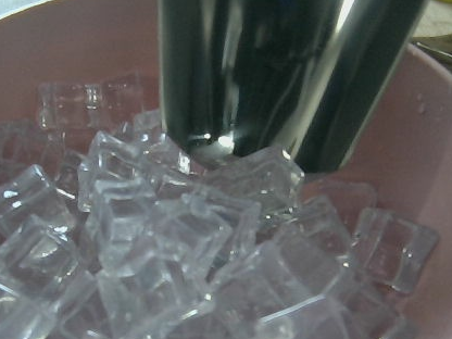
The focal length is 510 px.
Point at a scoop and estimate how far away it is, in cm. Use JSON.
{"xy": [276, 58], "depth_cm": 16.9}
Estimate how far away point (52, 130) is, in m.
0.23
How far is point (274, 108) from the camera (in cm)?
18.1
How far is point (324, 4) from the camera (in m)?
0.16
